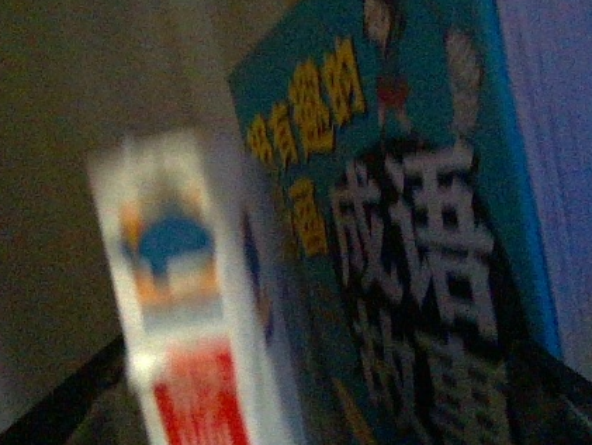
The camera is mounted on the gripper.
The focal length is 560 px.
The teal cover at (414, 275) is at a depth of 13.9cm.
Subtracting the depth of the point at (526, 273) from that of the point at (407, 147) gives 2.6cm.
In this image, the point at (308, 138) is behind the point at (62, 441) by roughly 11.3cm.
The camera's distance to the point at (163, 386) comes out to 8.7cm.
The point at (204, 395) sits 8.7cm from the camera.
The estimated distance from the teal cover at (414, 275) to the point at (220, 345) is 7.1cm.
The Euclidean distance from the point at (308, 138) to the point at (163, 386) measures 11.2cm.
